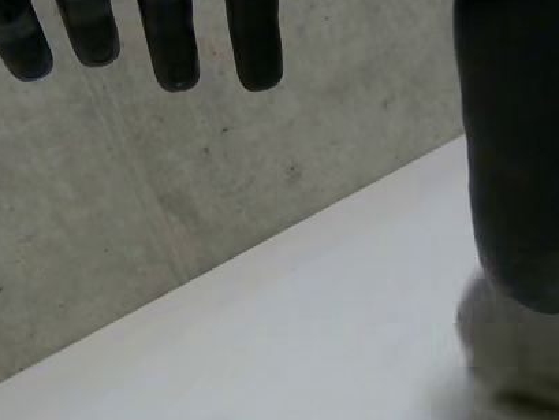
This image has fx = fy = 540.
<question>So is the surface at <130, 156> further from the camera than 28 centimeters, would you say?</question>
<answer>Yep.</answer>
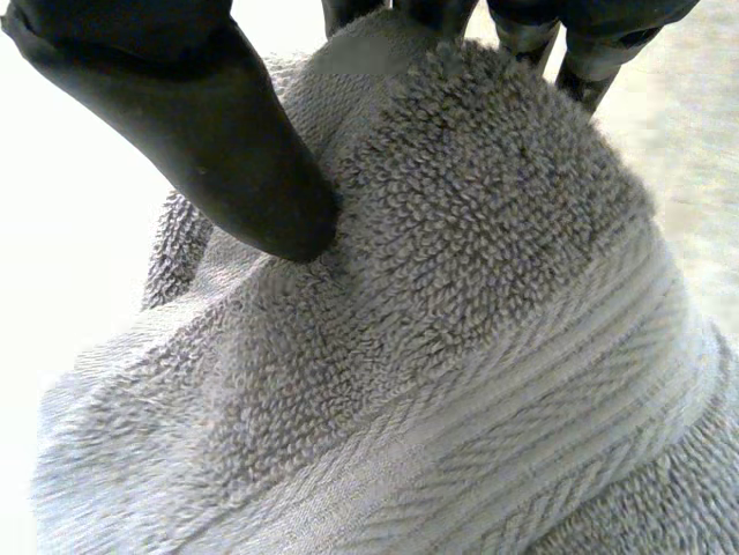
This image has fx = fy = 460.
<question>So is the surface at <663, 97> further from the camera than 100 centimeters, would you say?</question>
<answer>Nope.</answer>
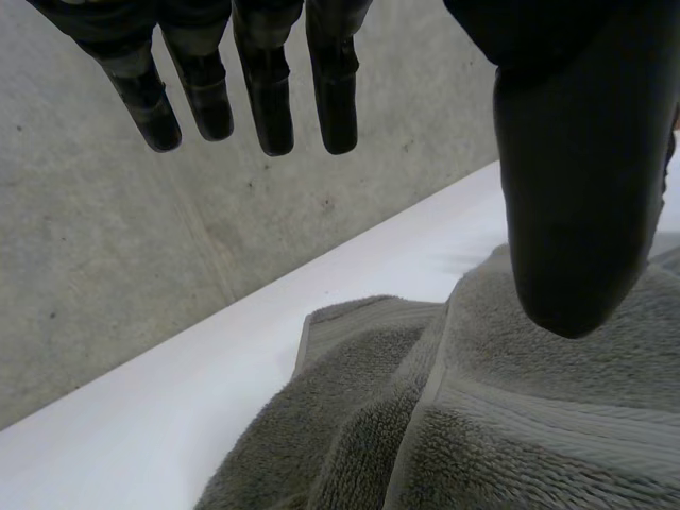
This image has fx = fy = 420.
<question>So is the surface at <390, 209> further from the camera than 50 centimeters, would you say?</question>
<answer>Yep.</answer>
